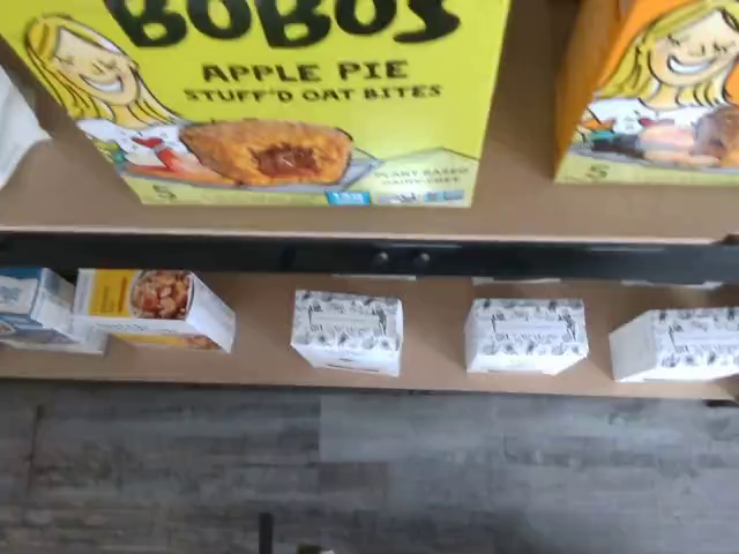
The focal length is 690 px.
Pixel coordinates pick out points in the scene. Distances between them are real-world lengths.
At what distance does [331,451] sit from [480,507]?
22.4 cm

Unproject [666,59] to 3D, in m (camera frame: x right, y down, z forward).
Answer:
(0.093, -0.074, 0.227)

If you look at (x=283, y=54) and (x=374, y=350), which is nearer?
(x=283, y=54)

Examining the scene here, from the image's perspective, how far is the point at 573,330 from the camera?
0.775 m

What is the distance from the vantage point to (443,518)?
97.7 cm

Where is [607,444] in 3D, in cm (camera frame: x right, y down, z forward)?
(32.3, 21.9, 98.8)

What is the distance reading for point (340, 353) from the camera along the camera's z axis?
0.816 metres

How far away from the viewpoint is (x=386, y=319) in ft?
2.587

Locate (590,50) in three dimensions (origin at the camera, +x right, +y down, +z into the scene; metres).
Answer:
(0.076, -0.086, 0.253)

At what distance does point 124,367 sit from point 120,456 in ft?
0.465

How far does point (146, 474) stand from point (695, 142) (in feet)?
3.061

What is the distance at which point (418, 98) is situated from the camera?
0.238m

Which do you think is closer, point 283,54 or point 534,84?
point 283,54

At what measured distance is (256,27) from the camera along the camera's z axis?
204 mm

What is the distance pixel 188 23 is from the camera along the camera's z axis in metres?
0.204

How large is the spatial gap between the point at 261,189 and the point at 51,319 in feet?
2.094

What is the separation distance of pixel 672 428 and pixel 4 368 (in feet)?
3.110

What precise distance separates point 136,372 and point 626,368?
65.9 cm

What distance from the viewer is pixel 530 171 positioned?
32.4 cm

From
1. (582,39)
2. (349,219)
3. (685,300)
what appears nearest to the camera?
(582,39)

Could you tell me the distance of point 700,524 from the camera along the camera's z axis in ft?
3.131

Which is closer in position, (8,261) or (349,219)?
(349,219)

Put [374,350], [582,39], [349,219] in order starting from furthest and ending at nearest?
[374,350], [349,219], [582,39]
